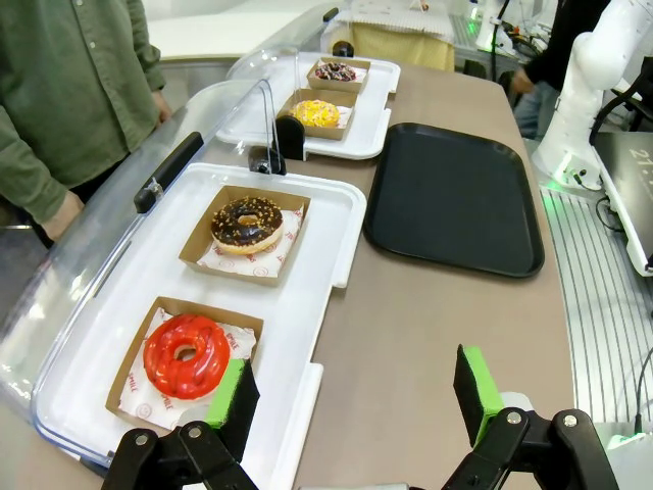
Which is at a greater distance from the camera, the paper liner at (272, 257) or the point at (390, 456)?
The paper liner at (272, 257)
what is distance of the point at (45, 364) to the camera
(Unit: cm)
Approx. 17.0 cm
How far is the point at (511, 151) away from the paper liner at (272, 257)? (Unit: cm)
Approx. 50.6 cm
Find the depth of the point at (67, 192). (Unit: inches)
Approx. 20.8 in
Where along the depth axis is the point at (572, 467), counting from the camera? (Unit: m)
Approx. 0.065 m
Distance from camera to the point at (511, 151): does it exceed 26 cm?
Yep
